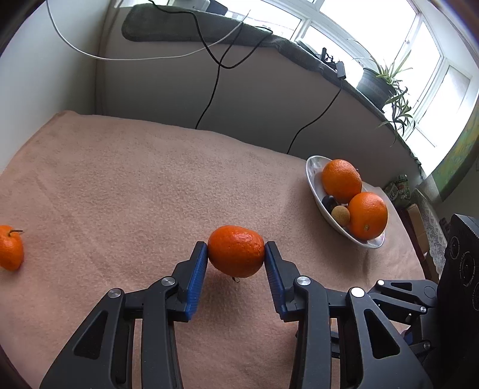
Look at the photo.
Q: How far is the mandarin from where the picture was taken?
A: 4.2 inches
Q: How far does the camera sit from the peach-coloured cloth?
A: 6.7 inches
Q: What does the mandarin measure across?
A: 1.5 inches
